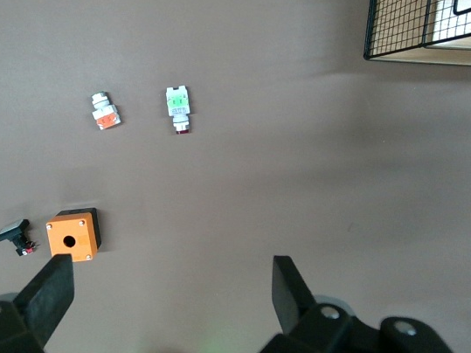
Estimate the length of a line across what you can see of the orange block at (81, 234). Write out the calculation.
True span ≈ 8.7 cm
Edge pixels: (48, 238), (99, 233)
Span in pixels = √((99 − 48)² + (238 − 233)²) = 51 px
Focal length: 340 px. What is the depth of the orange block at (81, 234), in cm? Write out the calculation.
Distance = focal length × true span ÷ span in pixels = 340 × 8.7 ÷ 51 = 58.0 cm
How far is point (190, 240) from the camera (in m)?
0.660
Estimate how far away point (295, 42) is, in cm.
60.9
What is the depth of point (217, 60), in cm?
61.2
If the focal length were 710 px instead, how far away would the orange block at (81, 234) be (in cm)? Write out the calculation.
Distance = focal length × true span ÷ span in pixels = 710 × 8.7 ÷ 51 = 121.1 cm
